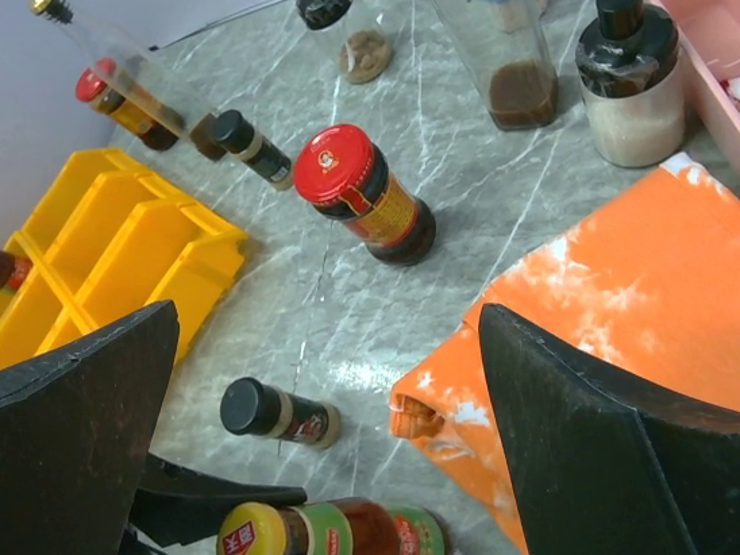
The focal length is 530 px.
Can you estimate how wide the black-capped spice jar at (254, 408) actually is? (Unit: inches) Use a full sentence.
The true width of the black-capped spice jar at (254, 408) is 1.3 inches.
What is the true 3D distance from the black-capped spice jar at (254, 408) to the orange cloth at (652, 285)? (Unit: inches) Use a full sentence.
distance from the black-capped spice jar at (254, 408) to the orange cloth at (652, 285) is roughly 10.7 inches
